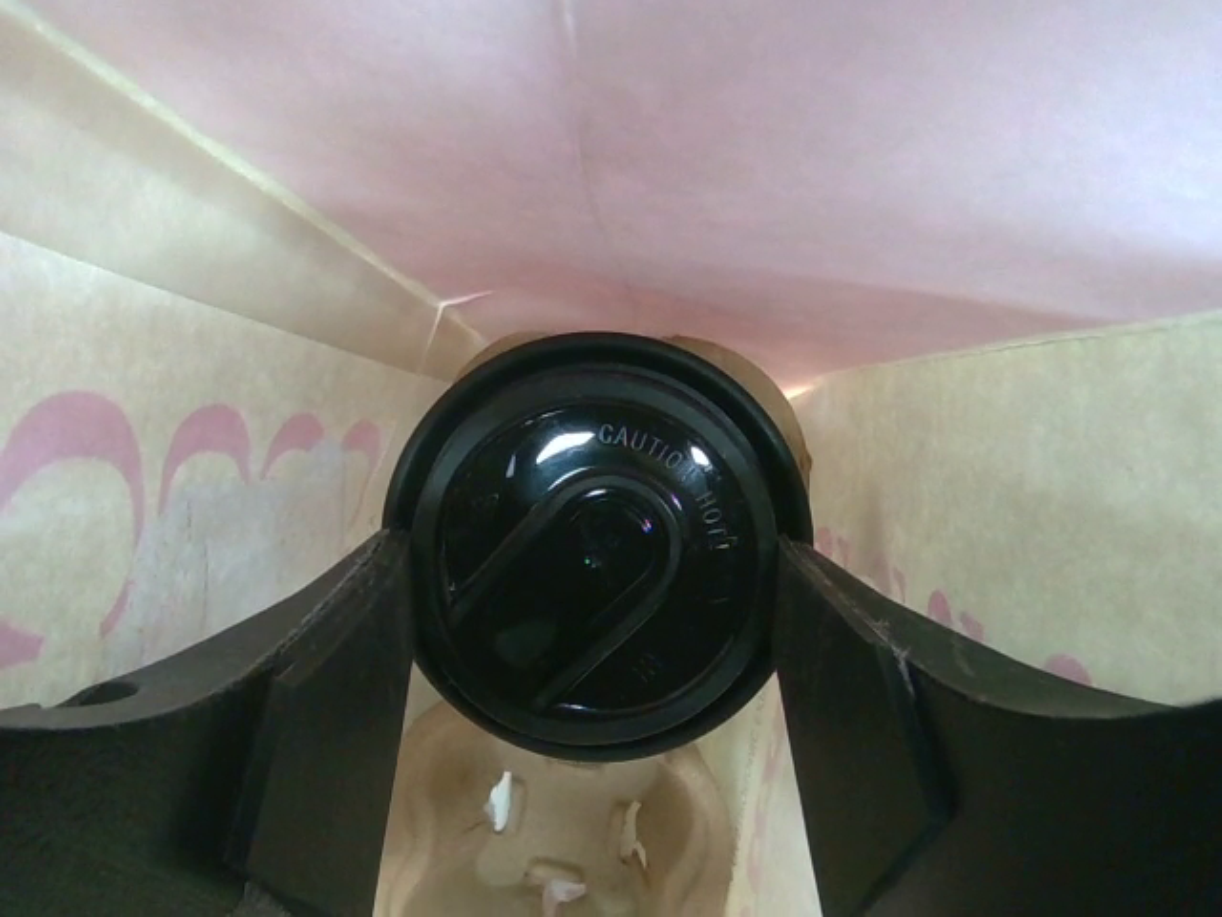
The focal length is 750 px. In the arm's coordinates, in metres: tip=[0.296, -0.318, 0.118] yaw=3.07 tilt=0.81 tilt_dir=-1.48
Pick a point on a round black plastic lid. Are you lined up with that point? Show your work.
Round black plastic lid: at (589, 545)
Going straight down, the gripper lands at: (595, 554)
Offset right in the image ≈ 0.000 m
Offset up in the image ≈ 0.003 m
Image right, in the arm's axes = (cos(yaw), sin(yaw)) = (cos(3.07), sin(3.07)) = (-0.997, 0.072)
Image up, in the arm's axes = (-sin(yaw), cos(yaw)) = (-0.072, -0.997)
Move = offset right × image right + offset up × image up = 0.000 × (-0.997, 0.072) + 0.003 × (-0.072, -0.997) = (0.000, -0.003) m
New position = tip + move = (0.296, -0.318) + (0.000, -0.003) = (0.296, -0.321) m
Distance to move = √(0.000² + (-0.003)²) = 0.003 m
Lined up (within 0.02 m)? 0.003 < 0.02, so yes
